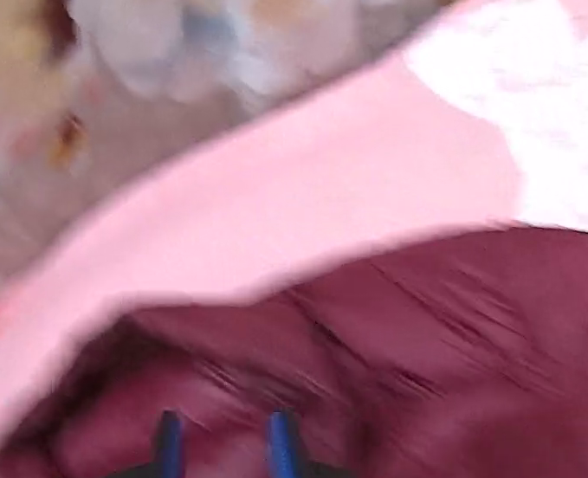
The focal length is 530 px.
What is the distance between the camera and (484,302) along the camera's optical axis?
0.604ft

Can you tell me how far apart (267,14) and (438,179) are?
0.163m

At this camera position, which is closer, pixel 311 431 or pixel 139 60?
pixel 311 431

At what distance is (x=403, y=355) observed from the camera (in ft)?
0.616

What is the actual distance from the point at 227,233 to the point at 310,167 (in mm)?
65

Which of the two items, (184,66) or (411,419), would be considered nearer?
(411,419)

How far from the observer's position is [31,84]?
327 millimetres

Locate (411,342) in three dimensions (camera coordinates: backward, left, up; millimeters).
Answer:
(-188, -43, -36)

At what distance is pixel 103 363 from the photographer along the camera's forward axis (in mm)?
269

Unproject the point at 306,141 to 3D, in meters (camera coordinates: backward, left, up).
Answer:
(-0.352, -0.009, 0.064)

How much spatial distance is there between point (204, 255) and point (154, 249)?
0.051m

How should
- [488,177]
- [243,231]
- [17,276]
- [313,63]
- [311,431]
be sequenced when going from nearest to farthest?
[311,431] → [488,177] → [243,231] → [313,63] → [17,276]

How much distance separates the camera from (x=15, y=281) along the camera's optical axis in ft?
1.585

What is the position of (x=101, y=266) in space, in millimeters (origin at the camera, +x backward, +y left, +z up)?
(-383, 143, -19)

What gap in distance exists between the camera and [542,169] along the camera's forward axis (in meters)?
0.239

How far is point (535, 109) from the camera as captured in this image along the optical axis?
26.5cm

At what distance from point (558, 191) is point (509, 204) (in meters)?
0.025

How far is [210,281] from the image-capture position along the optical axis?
307 millimetres

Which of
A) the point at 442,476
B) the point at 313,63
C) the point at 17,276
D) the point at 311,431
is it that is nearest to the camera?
the point at 442,476

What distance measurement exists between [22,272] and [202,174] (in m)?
0.230

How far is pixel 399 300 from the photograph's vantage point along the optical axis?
0.199m

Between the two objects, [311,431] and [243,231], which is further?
[243,231]

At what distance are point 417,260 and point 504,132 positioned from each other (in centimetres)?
11.1
